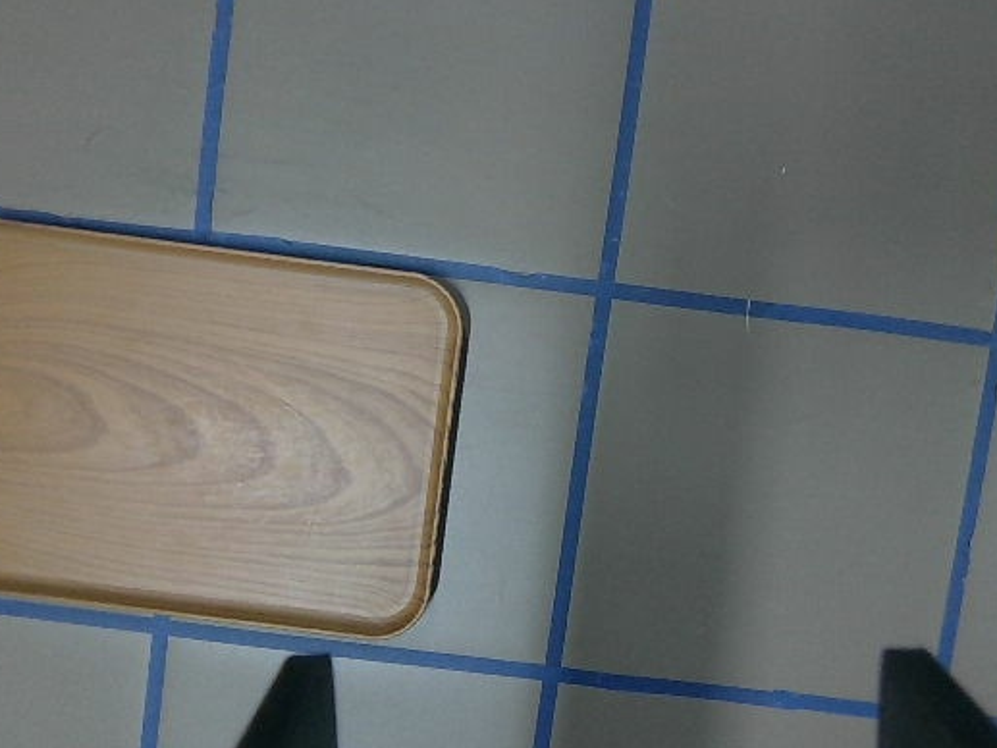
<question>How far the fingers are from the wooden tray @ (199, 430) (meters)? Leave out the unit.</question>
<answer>0.434</answer>
